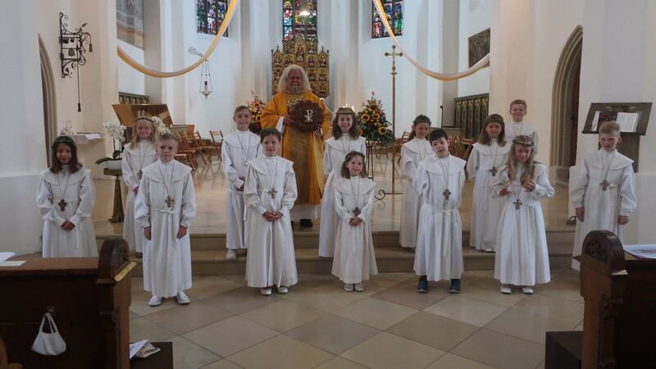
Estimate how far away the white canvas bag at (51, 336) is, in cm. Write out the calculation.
Endpoints: (48, 312), (48, 355)
Real span ~ 20.3 cm
Apparent span = 355 - 312 = 43 px
Focal length ~ 520 px
Distance from the camera = focal length * real span / apparent span = 520 * 20.3 / 43 = 245.5 cm
